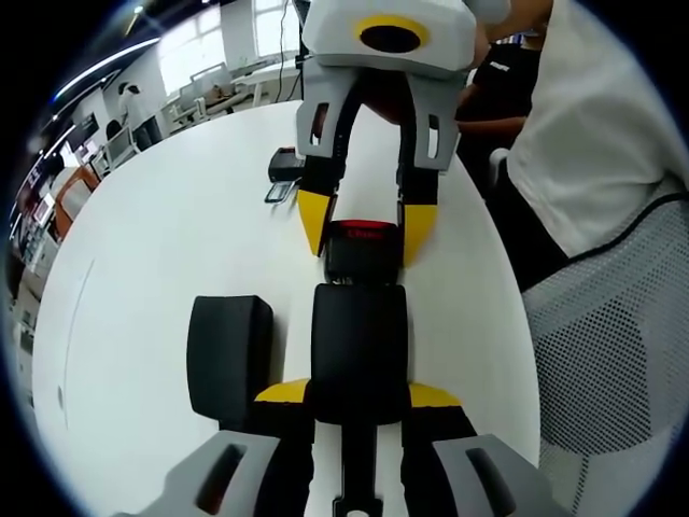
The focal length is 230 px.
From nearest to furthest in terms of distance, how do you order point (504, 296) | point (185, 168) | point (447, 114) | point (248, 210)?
point (447, 114) → point (504, 296) → point (248, 210) → point (185, 168)

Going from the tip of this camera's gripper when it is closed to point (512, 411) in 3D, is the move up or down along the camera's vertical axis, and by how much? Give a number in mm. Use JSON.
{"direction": "down", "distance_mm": 35}

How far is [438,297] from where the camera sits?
15.0cm

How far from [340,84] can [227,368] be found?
178 millimetres

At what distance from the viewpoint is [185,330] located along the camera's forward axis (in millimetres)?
133

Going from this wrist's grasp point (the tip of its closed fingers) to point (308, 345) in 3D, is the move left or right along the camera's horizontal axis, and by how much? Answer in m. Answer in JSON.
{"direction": "left", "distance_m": 0.031}

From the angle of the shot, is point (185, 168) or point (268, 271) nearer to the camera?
point (268, 271)

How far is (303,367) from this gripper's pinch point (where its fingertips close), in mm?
35

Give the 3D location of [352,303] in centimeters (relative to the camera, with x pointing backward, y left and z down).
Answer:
(-10.9, 0.0, 1.4)

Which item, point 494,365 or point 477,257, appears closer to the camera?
point 494,365

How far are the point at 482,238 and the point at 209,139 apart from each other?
472 millimetres

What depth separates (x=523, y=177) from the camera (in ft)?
0.608

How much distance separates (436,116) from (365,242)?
0.093 m

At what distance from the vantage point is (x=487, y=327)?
138mm

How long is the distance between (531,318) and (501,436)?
0.312ft

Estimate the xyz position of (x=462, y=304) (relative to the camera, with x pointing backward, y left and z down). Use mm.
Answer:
(-147, -77, 22)

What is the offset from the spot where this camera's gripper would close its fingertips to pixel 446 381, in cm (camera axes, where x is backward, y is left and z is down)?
(-0.4, -5.3, 0.8)

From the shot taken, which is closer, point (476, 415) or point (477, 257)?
point (476, 415)

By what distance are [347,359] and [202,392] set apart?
8.5 centimetres

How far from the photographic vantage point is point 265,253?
0.551ft

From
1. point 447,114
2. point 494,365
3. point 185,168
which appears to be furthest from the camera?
point 185,168

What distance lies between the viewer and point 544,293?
134mm

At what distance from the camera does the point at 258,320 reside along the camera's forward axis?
0.387 feet

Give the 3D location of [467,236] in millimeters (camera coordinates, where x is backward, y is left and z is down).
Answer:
(-180, -100, -32)

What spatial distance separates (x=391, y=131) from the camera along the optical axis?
0.942 ft

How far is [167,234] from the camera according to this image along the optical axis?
0.182 meters
